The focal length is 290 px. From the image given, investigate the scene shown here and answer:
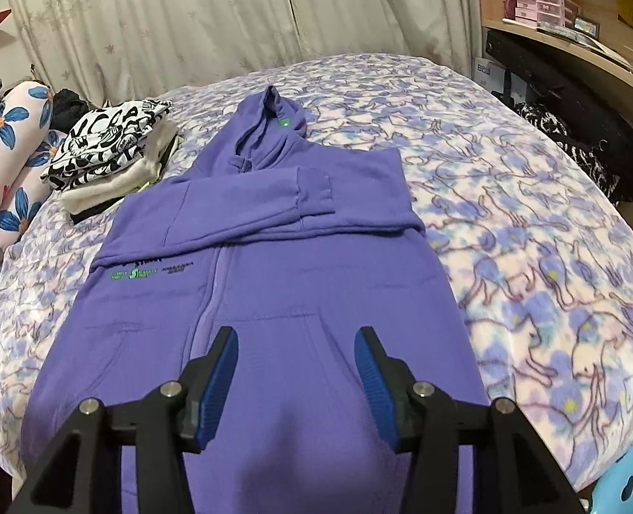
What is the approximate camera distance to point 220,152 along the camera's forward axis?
533mm

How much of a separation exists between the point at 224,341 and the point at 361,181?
36.1 centimetres

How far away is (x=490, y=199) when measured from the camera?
0.372 m

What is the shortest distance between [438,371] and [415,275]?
0.356ft

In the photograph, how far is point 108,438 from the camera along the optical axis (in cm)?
5.3

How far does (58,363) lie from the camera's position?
0.784 ft

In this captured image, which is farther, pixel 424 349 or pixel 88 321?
pixel 88 321

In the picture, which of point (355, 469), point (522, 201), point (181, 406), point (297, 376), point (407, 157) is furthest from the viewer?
point (407, 157)

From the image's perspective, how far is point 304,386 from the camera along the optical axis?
215 mm

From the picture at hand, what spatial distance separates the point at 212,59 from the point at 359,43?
0.732 meters

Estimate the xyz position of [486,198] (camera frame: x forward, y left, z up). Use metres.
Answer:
(0.377, -0.257, 0.087)

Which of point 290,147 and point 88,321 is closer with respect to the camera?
point 88,321

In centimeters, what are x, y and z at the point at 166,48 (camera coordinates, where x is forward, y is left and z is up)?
(103.3, 73.4, 106.5)

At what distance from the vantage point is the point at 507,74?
0.830m

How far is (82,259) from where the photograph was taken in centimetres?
40.9

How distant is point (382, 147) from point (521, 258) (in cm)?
32.8

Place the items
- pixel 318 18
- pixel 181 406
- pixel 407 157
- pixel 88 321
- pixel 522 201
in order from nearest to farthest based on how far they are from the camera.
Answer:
pixel 181 406
pixel 88 321
pixel 522 201
pixel 407 157
pixel 318 18

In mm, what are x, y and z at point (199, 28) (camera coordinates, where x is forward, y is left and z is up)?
(989, 540, 1117)

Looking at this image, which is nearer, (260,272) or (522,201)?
(260,272)

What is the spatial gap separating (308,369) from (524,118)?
1.133 m

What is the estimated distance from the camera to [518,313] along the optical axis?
243 mm

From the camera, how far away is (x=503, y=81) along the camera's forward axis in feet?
2.921

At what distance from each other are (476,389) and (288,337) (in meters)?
0.170
